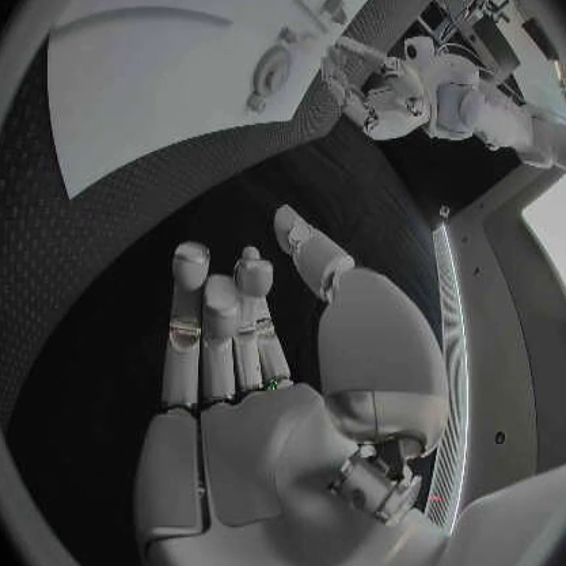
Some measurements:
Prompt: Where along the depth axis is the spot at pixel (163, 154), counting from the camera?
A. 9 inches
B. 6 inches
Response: B

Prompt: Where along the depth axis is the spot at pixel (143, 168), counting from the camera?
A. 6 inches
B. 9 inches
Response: A

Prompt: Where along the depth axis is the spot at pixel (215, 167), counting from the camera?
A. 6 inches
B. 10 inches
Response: B

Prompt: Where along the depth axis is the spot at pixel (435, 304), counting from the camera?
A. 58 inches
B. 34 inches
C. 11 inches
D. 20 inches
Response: A

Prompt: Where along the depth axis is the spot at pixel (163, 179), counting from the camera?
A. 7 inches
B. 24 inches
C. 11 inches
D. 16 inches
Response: A

